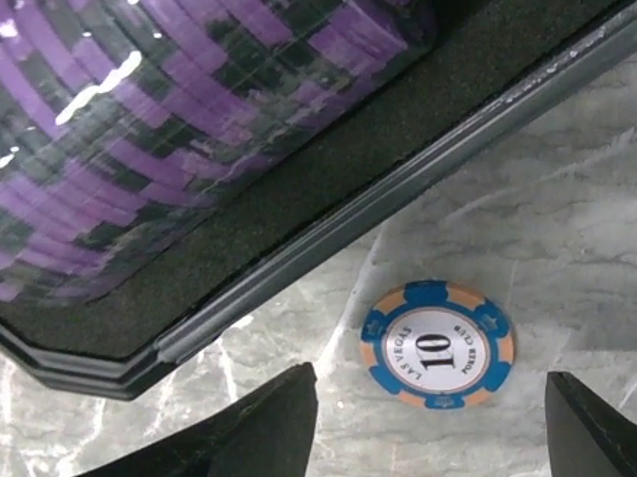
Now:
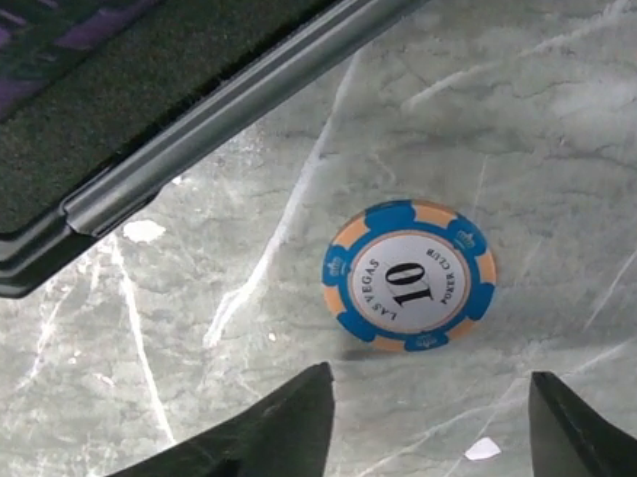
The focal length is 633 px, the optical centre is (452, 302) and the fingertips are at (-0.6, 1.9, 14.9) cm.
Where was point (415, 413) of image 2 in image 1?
[466, 474]
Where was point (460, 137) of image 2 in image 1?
[491, 247]
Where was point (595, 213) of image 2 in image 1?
[620, 309]
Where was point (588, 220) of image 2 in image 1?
[613, 315]
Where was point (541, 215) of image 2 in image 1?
[569, 311]
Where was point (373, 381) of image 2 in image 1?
[427, 445]
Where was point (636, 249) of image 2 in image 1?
out of view
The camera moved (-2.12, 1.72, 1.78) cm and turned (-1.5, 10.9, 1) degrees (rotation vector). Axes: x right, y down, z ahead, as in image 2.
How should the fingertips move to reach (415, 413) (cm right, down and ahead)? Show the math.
Same point in image 1: (466, 474)
Lens distortion: small
Corrected for the turn = (466, 474) rotated by (1.5, -10.9, -1) degrees = (348, 459)
Disparity in x = 348 - 415 = -67 px
Pixels from centre = 348 - 452 = -104 px
Depth = (focal length * move right - pixels from centre * move ahead) / disparity = (633 * (-2.12) - (-104) * 1.78) / (-67) = (-1341.96 - (-185.12)) / (-67) = -1156.84 / (-67) = 17.3 cm
Right of the camera = (x - centre x) * depth / focal length = (415 - 452) * 17.3 / 633 = -1.0 cm
Down from the camera = (y - centre y) * depth / focal length = (413 - 302) * 17.3 / 633 = 3.0 cm
Offset = (right, down, depth) - fingertips = (-1.0, 3.0, 17.3) - (-0.6, 1.9, 14.9) = (-0.4, 1.1, 2.4) cm
Between the fingers? no
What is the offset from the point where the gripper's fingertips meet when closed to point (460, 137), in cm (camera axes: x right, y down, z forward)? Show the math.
Same point in image 1: (491, 247)
Lens distortion: small
Corrected for the turn = (491, 247) rotated by (1.5, -10.9, -1) degrees = (369, 230)
Disparity in y = 230 - 137 = 93 px
Pixels from centre = 230 - 302 = -72 px
Depth = (focal length * move down - pixels from centre * move ahead) / disparity = (633 * 1.72 - (-72) * 1.78) / 93 = (1088.76 - (-128.16)) / 93 = 1216.92 / 93 = 13.1 cm
Right of the camera = (x - centre x) * depth / focal length = (460 - 452) * 13.1 / 633 = 0.2 cm
Down from the camera = (y - centre y) * depth / focal length = (137 - 302) * 13.1 / 633 = -3.4 cm
Offset = (right, down, depth) - fingertips = (0.2, -3.4, 13.1) - (-0.6, 1.9, 14.9) = (0.8, -5.3, -1.8) cm
Between the fingers? no
